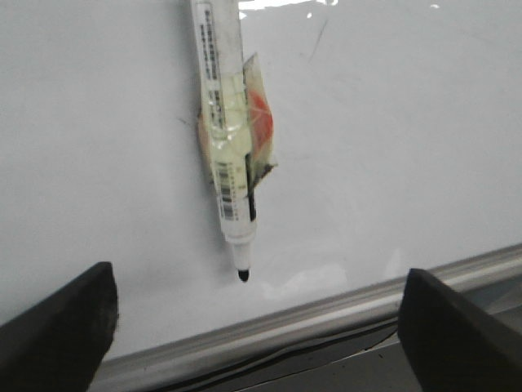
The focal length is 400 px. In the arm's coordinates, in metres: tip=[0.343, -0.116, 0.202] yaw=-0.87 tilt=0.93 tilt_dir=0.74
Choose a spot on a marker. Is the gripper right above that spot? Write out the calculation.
Marker: pixel (216, 16)
Going straight down, the gripper lands at: (262, 358)
Error right in the image ≈ -0.015 m
Error up in the image ≈ 0.075 m
Image right, in the arm's axes = (cos(yaw), sin(yaw)) = (cos(-0.87), sin(-0.87)) = (0.645, -0.764)
Image up, in the arm's axes = (-sin(yaw), cos(yaw)) = (0.764, 0.645)
Move = error right · image right + error up · image up = -0.015 · (0.645, -0.764) + 0.075 · (0.764, 0.645) = (0.048, 0.060) m
Goal = tip + move = (0.343, -0.116) + (0.048, 0.060) = (0.391, -0.056) m
Length of the move = √(0.048² + 0.060²) = 0.077 m
Lined up (within 0.02 m)? 0.077 ≥ 0.02, so no
